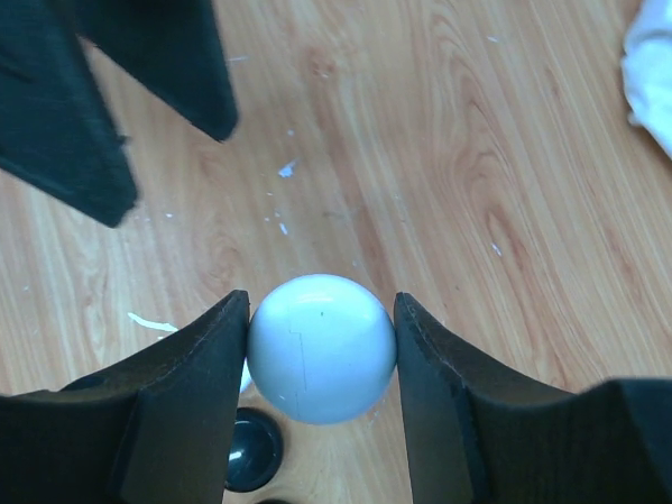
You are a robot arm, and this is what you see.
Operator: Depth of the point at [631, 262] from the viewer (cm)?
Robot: 31.6 cm.
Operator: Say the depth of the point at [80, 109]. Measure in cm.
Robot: 9.4 cm.
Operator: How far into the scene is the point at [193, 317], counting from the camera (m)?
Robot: 0.292 m.
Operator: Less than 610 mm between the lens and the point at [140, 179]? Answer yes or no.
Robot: Yes.
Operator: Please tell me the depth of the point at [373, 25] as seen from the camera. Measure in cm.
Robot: 32.9 cm.
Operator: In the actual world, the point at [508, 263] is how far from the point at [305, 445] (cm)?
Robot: 18.7 cm.
